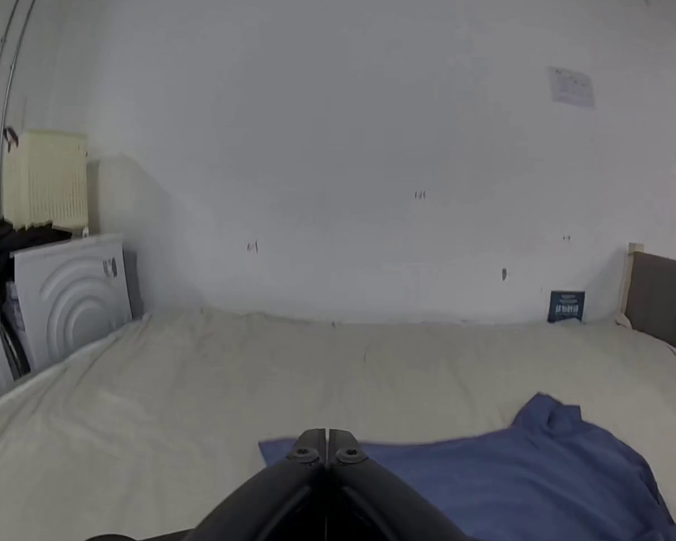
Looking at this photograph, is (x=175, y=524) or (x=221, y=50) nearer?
(x=175, y=524)

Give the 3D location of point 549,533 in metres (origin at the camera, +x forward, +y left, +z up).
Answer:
(0.255, -0.281, -0.335)

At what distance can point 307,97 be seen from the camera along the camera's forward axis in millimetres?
1105

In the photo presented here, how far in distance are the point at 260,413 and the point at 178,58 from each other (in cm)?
149.5

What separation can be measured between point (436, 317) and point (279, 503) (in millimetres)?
1185

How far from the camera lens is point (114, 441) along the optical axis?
0.419 meters

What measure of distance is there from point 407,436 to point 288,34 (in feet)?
4.615

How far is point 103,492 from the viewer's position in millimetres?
306

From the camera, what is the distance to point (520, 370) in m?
0.698

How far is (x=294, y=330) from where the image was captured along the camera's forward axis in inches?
39.75

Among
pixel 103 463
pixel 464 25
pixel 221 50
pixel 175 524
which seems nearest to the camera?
pixel 175 524

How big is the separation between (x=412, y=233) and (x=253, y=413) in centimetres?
83.7

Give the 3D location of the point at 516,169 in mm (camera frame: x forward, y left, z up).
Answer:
(1044, -670, 389)

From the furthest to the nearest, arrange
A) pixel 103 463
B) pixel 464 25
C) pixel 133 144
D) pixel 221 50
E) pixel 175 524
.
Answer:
pixel 133 144 → pixel 221 50 → pixel 464 25 → pixel 103 463 → pixel 175 524

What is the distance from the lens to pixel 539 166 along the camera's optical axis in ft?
3.373

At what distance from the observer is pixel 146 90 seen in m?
1.186

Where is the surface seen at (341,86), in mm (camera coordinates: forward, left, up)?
(1081, -15, 695)

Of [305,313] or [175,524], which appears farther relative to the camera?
[305,313]

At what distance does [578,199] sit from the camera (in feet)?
3.342

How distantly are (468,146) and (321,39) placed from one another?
27.73 inches

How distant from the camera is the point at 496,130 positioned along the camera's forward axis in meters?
1.031

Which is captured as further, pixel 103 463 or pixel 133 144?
pixel 133 144

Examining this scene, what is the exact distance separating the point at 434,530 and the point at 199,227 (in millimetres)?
1372
